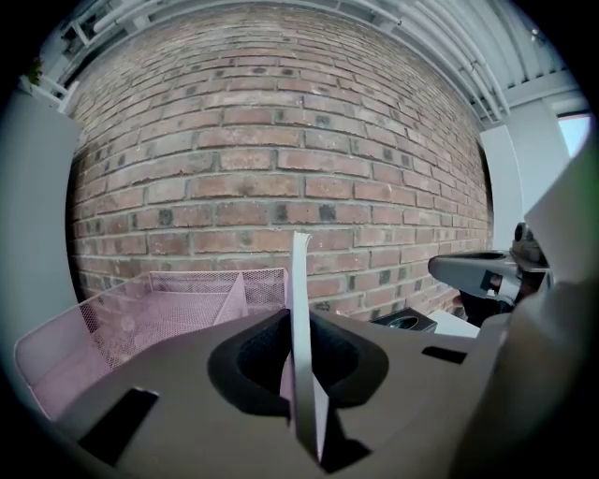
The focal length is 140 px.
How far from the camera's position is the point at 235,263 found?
0.28m

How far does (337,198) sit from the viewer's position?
31.1cm

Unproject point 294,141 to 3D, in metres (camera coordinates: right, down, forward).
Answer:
(-0.009, -0.219, 0.278)

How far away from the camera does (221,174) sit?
256 millimetres

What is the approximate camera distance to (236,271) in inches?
10.96

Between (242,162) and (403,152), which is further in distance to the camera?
(403,152)

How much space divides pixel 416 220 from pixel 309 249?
1.201 feet

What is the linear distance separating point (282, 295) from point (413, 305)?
19.07 inches

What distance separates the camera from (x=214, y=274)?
272mm

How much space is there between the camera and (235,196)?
0.877 ft

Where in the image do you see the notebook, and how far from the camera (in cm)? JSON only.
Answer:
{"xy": [301, 318], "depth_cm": 8.8}

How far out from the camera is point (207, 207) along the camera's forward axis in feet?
0.84

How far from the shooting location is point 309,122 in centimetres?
27.9

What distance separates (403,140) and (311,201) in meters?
0.39

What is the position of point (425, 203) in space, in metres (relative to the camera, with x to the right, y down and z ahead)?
(0.426, -0.122, 0.374)

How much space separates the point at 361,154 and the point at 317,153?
122 millimetres

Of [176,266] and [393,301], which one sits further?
[393,301]

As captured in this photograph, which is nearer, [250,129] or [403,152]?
[250,129]
